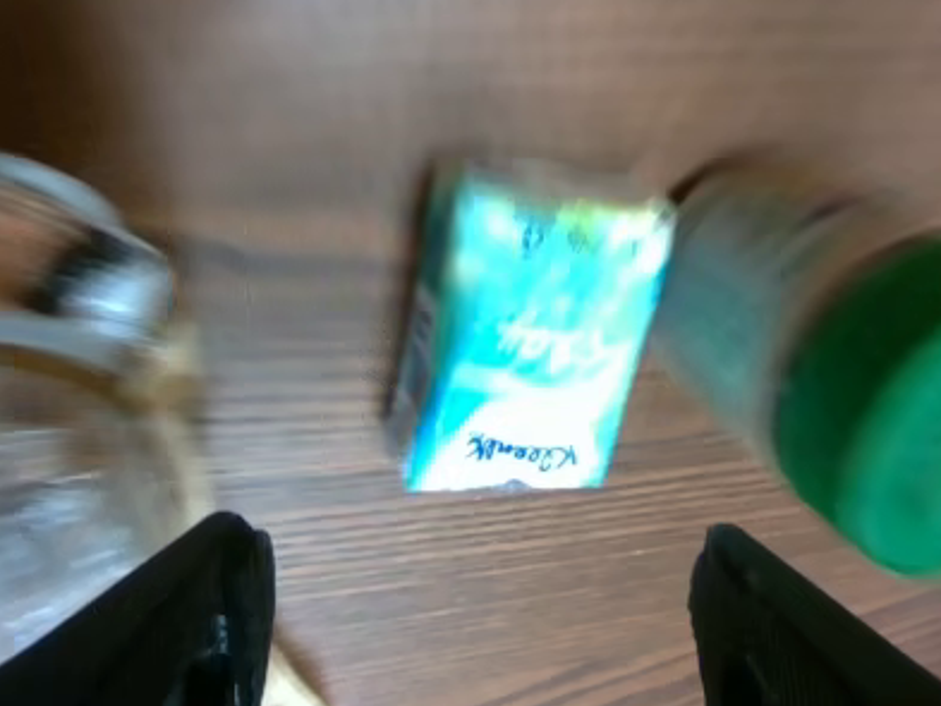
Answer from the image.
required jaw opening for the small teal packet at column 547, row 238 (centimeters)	5
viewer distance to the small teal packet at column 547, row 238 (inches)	6
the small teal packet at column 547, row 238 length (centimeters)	8
